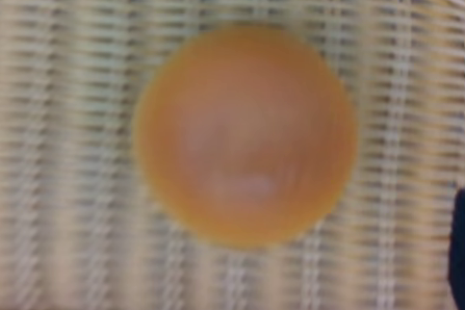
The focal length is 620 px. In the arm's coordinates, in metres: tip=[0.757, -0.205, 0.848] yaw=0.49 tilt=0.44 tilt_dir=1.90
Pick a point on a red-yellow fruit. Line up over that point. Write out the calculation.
Red-yellow fruit: pixel (244, 133)
Going straight down, the gripper lands at: (196, 182)
Offset right in the image ≈ 0.012 m
Offset up in the image ≈ 0.015 m
Image right, in the arm's axes = (cos(yaw), sin(yaw)) = (cos(0.49), sin(0.49)) = (0.882, 0.471)
Image up, in the arm's axes = (-sin(yaw), cos(yaw)) = (-0.471, 0.882)
Move = offset right × image right + offset up × image up = 0.012 × (0.882, 0.471) + 0.015 × (-0.471, 0.882) = (0.004, 0.019) m
Target = tip + move = (0.757, -0.205) + (0.004, 0.019) = (0.761, -0.186) m
Length of the move = √(0.004² + 0.019²) = 0.019 m
Lined up already (within 0.02 m)? 0.019 < 0.02, so yes
